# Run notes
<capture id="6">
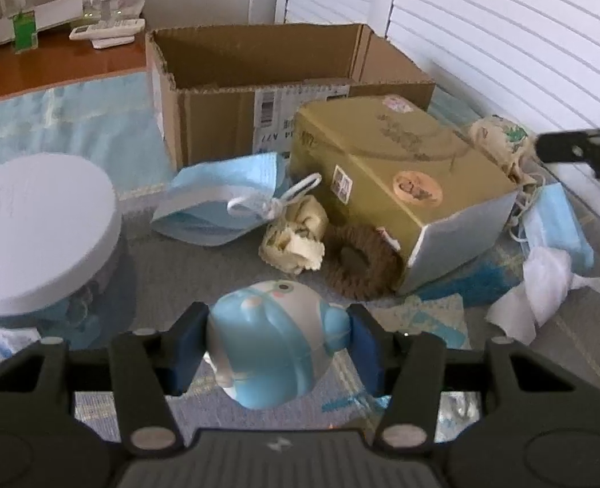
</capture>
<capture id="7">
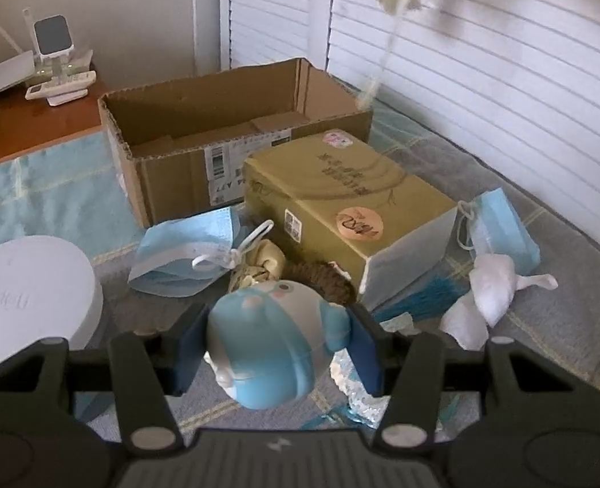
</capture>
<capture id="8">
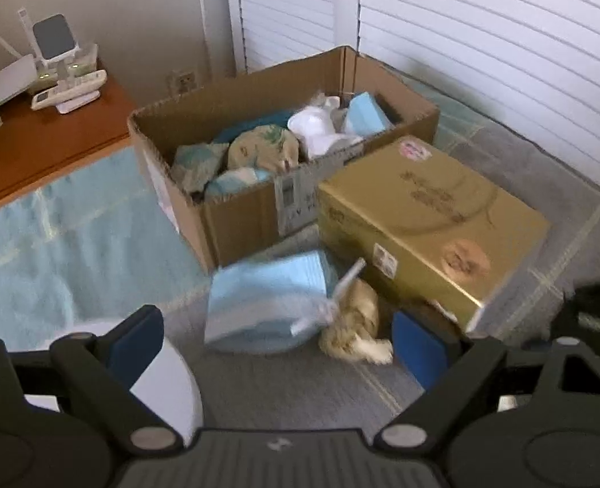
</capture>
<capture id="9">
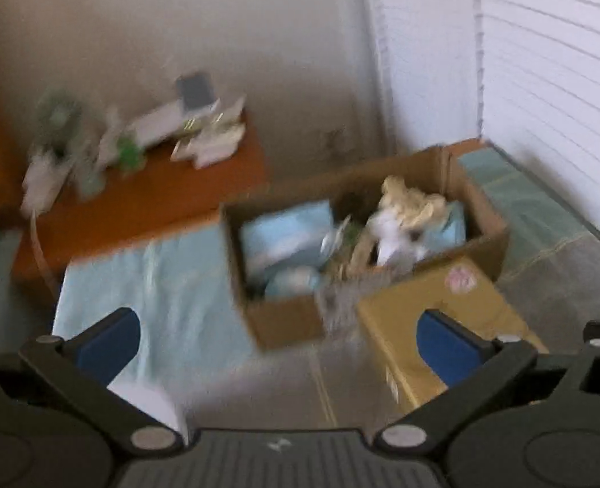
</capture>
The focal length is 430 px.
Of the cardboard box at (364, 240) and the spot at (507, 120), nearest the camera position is the cardboard box at (364, 240).
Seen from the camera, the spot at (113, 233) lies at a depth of twenty-five inches.
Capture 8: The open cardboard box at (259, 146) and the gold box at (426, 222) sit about seven inches from each other.
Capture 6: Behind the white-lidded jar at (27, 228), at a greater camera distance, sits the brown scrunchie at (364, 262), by three inches.
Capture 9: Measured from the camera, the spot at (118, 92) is thirty-four inches away.
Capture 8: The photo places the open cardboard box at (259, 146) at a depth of fourteen inches.
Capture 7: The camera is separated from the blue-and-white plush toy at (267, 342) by five inches.
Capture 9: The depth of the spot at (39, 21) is twenty-eight inches.
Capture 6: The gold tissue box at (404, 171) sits nine inches from the camera.
